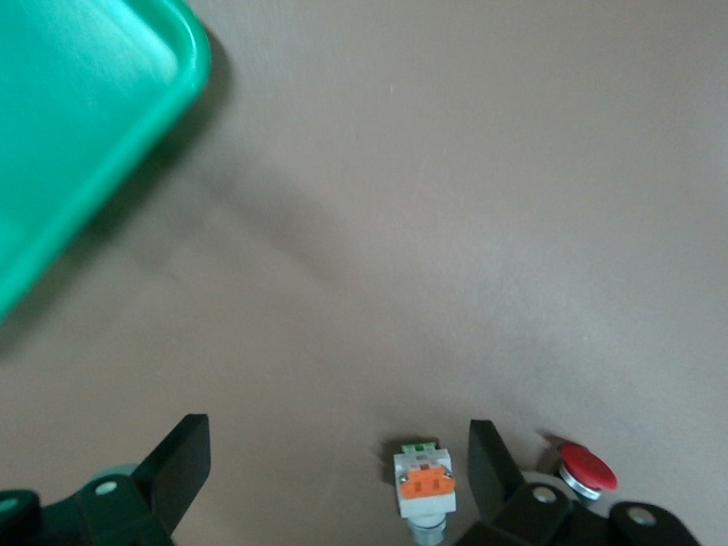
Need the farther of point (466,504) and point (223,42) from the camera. Point (466,504)
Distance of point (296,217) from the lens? Approx. 0.267 meters
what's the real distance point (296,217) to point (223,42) Approx. 0.104 meters
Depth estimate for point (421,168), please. Approx. 0.265 meters
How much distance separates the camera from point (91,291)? Approx. 0.269 meters
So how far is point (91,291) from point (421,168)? Approx. 0.215 meters
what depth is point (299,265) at Approx. 0.274 meters
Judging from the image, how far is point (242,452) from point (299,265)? Approx. 0.137 meters
